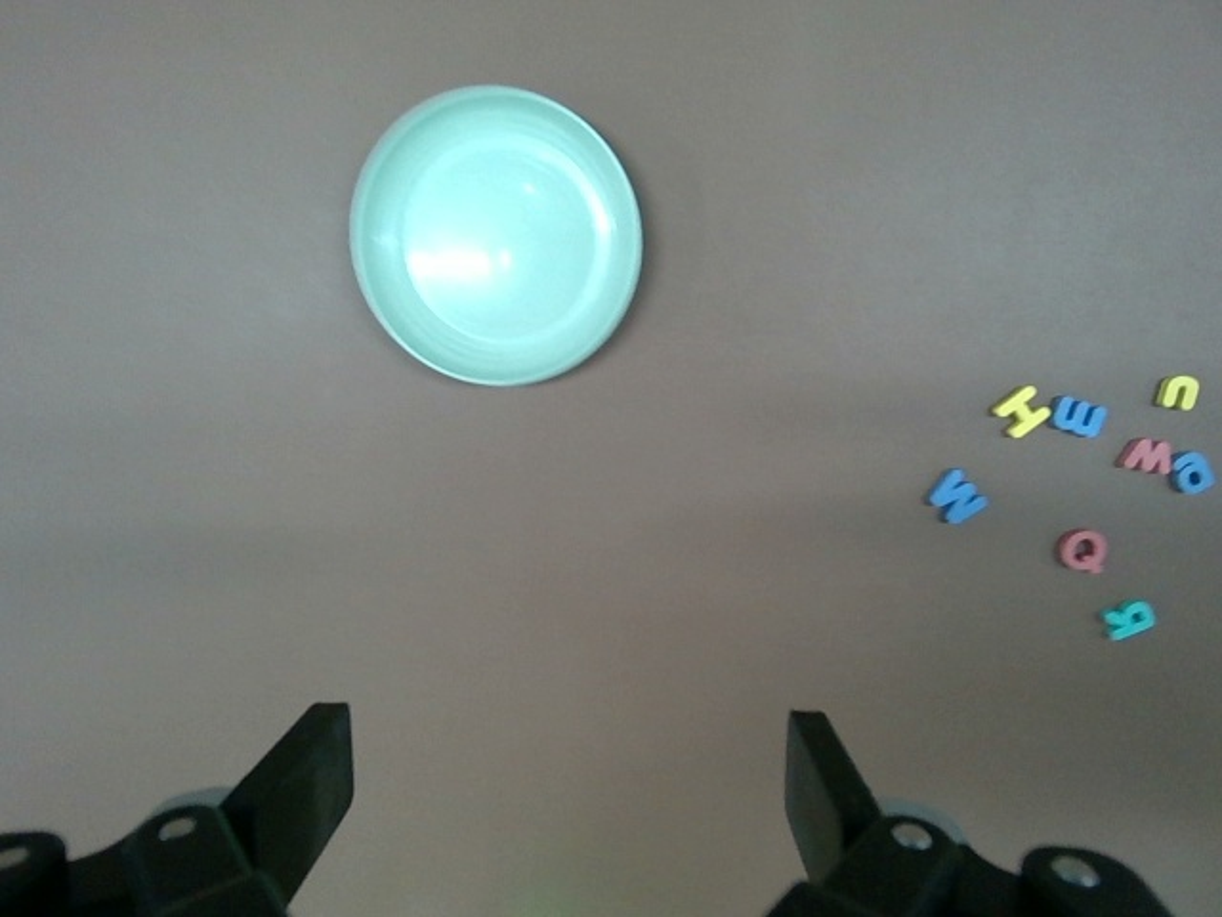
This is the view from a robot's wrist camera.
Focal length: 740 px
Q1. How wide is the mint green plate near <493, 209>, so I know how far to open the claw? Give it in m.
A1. Approximately 0.201 metres.

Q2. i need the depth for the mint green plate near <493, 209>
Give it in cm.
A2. Looks like 52.7 centimetres.

